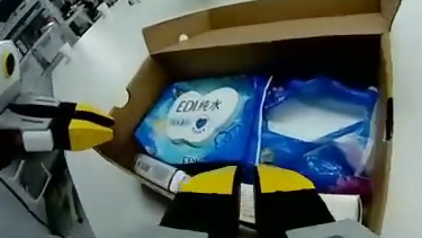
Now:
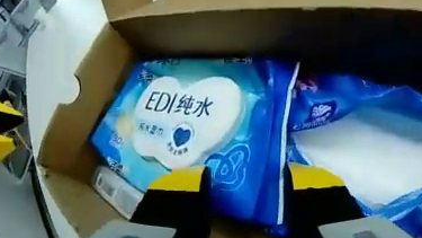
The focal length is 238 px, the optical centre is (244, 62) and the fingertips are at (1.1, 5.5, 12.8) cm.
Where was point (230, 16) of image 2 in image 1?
[232, 48]
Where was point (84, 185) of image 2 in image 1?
[126, 168]
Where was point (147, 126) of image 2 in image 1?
[178, 121]
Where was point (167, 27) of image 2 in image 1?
[190, 58]
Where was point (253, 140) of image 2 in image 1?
[244, 120]
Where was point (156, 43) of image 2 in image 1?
[183, 68]
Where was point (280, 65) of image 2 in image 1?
[261, 78]
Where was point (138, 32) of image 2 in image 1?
[171, 61]
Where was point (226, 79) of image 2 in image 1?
[230, 88]
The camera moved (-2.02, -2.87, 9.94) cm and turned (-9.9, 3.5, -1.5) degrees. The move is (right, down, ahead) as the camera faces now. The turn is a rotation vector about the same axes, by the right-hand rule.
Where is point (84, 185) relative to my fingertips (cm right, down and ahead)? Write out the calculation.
Match in image 1: (126, 168)
Lens distortion: too large to triangulate
Depth ≈ 15.7 cm
Right of the camera ≈ -14.5 cm
Down from the camera ≈ 11.1 cm
Offset = (right, down, depth) - fingertips = (-14.5, 11.1, 15.7) - (1.1, 5.5, 12.8) = (-15.6, 5.6, 2.9) cm
Between the fingers? no
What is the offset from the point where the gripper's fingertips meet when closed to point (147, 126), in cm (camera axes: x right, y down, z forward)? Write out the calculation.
Match in image 1: (178, 121)
Lens distortion: noticeable, but triangulation still works here
With the camera's turn undone = (178, 121) rotated by (9.9, -3.5, 1.5) degrees = (163, 78)
Disparity in y = 78 - 126 = -48 px
Pixels from centre = 78 - 62 = 16 px
Depth = (focal length × move down - pixels from centre × move ahead) / disparity = (238 × (-2.87) - 16 × 9.94) / (-48) = (-683.06 - 159.04) / (-48) = -842.1 / (-48) = 17.5 cm
Right of the camera ≈ -7.8 cm
Down from the camera ≈ 5.2 cm
Offset = (right, down, depth) - fingertips = (-7.8, 5.2, 17.5) - (1.1, 5.5, 12.8) = (-8.9, -0.3, 4.7) cm
Between the fingers? no
